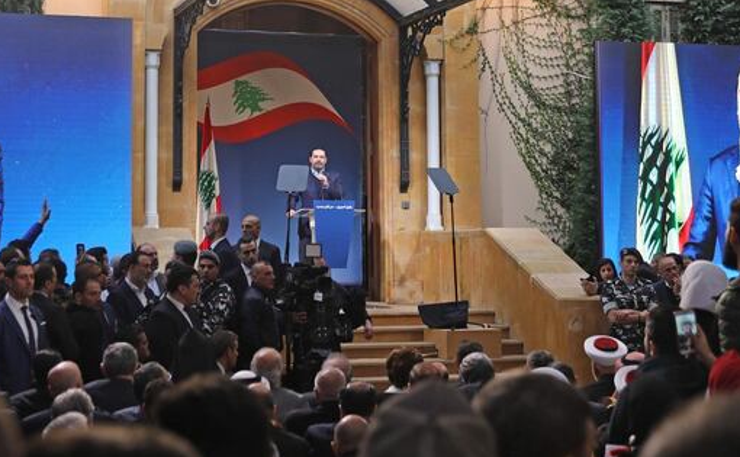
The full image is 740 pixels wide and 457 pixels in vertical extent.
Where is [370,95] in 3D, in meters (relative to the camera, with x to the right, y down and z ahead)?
(0.01, -1.67, 18.15)

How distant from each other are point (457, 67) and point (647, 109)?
2414mm

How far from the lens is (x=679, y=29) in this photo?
1874 cm

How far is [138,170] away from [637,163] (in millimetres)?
5651

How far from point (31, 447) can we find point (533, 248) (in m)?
14.2

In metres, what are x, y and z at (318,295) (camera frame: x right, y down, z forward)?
(-0.44, 0.56, 12.33)

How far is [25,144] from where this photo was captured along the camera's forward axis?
48.0ft

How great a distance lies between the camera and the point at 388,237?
17490mm

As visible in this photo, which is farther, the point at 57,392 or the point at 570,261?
the point at 570,261

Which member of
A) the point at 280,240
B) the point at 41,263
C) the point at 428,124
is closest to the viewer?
the point at 41,263

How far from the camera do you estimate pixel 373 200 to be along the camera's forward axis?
59.0 ft

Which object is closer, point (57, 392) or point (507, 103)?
point (57, 392)

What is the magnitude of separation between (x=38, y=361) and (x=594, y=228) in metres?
10.6

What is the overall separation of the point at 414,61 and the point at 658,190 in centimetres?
333

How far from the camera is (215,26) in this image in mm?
22921

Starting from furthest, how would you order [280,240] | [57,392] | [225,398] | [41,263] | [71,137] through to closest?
[280,240] → [71,137] → [41,263] → [57,392] → [225,398]

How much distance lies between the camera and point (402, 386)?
805 cm

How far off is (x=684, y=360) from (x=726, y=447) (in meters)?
4.50

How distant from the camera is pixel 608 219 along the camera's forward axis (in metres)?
16.4

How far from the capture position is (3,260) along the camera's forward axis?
1091cm

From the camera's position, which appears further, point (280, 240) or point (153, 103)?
point (280, 240)

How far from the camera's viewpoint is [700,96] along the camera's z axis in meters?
17.0

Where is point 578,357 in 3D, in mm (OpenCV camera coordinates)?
(2052, 1272, 14508)
